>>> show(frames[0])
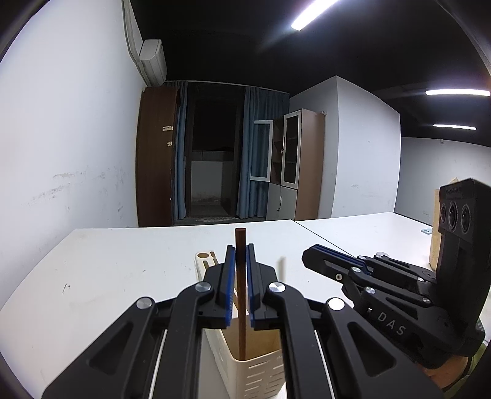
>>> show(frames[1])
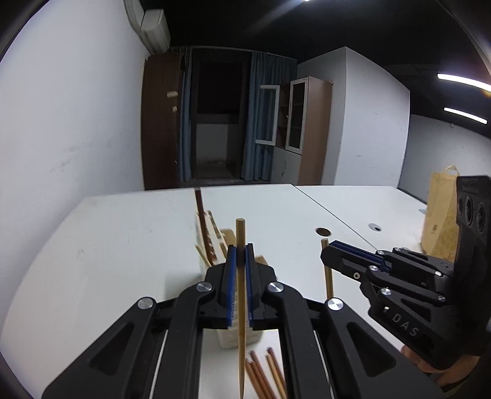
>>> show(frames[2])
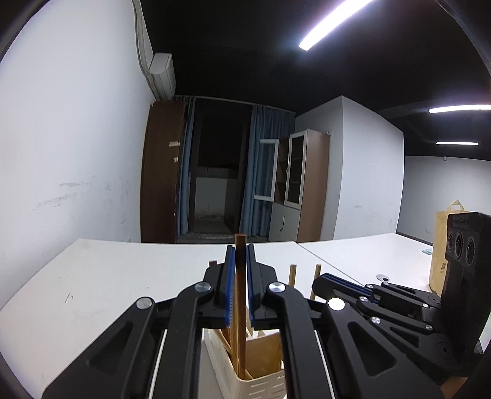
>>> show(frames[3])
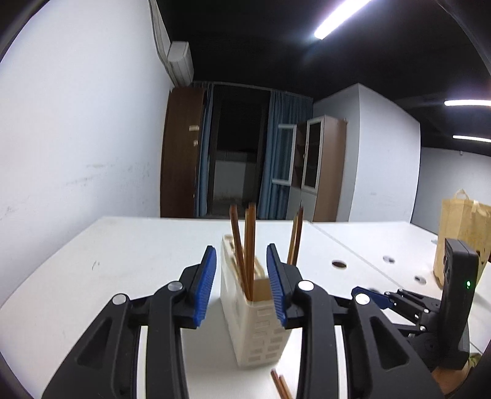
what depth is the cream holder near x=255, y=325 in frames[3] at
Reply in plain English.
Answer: 0.20 m, roughly.
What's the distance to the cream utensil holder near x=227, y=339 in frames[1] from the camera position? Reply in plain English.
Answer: Maybe 0.24 m.
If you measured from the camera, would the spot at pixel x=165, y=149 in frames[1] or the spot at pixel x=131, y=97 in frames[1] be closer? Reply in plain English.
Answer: That's the spot at pixel x=131, y=97 in frames[1].
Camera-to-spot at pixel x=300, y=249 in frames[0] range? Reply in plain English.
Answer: That's 0.69 m.
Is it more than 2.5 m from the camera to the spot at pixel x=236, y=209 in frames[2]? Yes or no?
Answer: Yes
